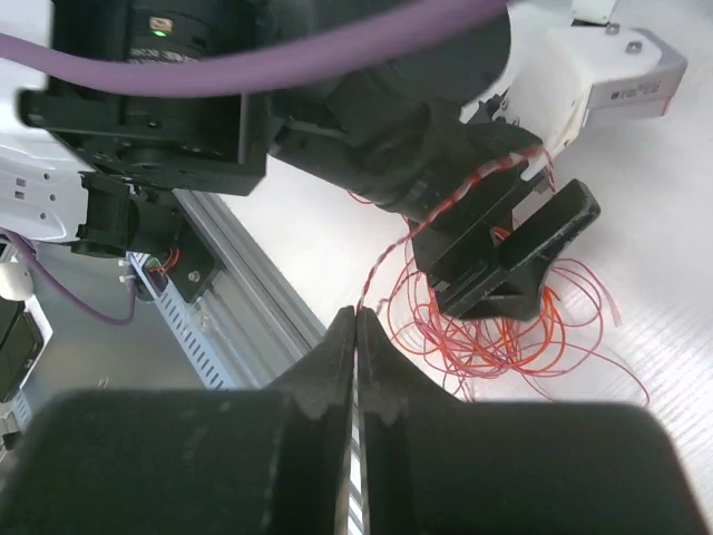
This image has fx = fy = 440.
point (684, 270) camera depth: 0.302 meters
point (548, 112) distance to camera: 0.207 meters
point (548, 112) / point (42, 167) distance: 0.398 meters
